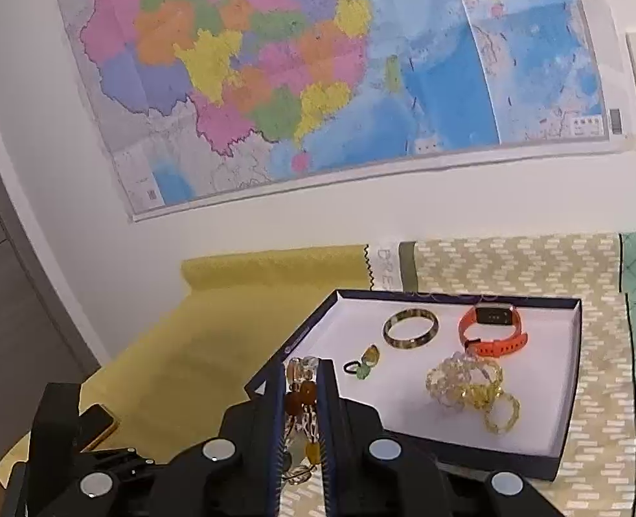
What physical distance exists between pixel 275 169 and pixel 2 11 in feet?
3.69

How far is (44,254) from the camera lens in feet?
4.22

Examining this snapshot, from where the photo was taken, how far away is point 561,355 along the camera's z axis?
31.2cm

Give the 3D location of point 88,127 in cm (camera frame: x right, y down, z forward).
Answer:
(-53.6, -31.5, 79.1)

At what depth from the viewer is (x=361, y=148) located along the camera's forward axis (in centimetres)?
50.6

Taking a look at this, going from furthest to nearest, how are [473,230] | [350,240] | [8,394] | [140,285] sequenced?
[8,394], [140,285], [350,240], [473,230]

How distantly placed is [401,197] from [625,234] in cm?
29.4

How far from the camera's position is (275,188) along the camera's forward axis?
610mm

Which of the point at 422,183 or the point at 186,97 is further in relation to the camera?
the point at 186,97

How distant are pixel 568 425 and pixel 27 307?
1647 mm

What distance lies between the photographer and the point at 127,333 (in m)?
1.24

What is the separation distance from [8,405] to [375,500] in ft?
5.55

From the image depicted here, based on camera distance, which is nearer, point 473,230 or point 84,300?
point 473,230

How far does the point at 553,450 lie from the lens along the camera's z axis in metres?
0.23

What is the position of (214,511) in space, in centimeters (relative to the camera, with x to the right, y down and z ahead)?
(-1.9, 4.9, 6.3)

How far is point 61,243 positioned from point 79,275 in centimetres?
13.2

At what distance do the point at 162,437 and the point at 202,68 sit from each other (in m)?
0.53

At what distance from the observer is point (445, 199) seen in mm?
483

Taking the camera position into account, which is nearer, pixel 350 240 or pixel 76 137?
pixel 350 240

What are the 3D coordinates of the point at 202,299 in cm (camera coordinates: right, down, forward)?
(-20.6, 7.3, 69.0)

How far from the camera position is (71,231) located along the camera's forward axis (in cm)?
110.4

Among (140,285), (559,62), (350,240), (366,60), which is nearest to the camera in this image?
(559,62)

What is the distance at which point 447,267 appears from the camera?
0.49 meters
